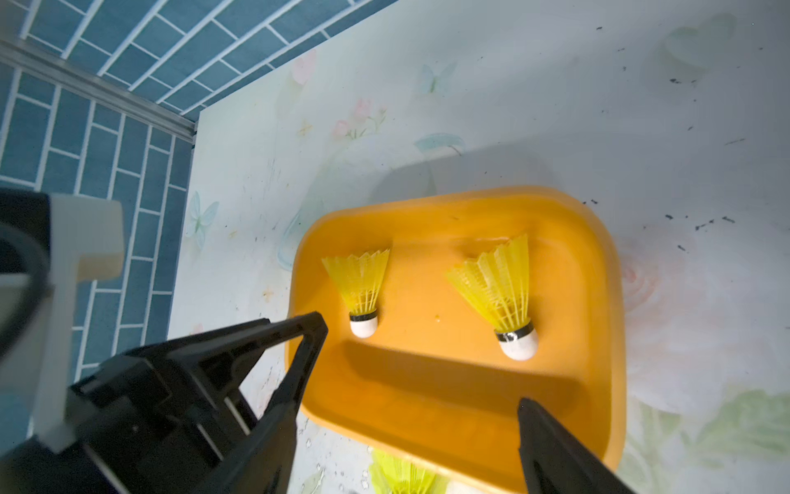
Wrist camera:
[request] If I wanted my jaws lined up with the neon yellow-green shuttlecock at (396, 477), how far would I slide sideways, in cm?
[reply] left by 0.2cm
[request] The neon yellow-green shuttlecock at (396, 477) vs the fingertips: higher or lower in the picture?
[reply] lower
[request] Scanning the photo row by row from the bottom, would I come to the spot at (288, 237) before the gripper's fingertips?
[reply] no
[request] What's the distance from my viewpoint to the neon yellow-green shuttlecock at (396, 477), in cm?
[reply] 20.1cm
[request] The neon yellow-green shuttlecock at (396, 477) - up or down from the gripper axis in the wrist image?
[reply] down
